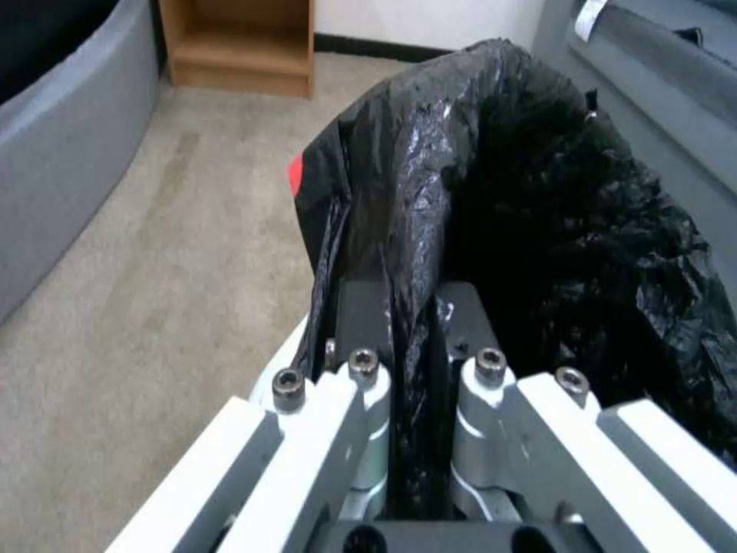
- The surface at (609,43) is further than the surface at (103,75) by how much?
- It's 275 millimetres farther away.
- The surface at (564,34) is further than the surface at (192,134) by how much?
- It's 275 millimetres farther away.
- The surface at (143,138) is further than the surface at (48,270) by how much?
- It's 273 millimetres farther away.
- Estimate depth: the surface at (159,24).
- The depth is 1037 millimetres.
